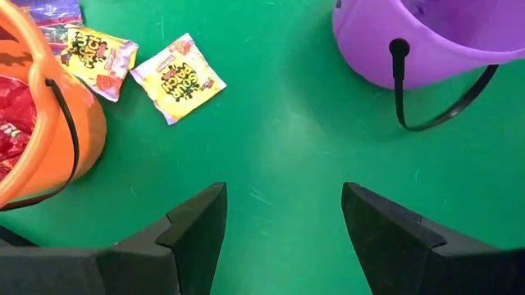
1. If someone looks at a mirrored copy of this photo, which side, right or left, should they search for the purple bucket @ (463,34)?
Left
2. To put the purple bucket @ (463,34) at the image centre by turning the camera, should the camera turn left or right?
Right
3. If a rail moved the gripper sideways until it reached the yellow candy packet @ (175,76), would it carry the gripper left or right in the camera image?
Left
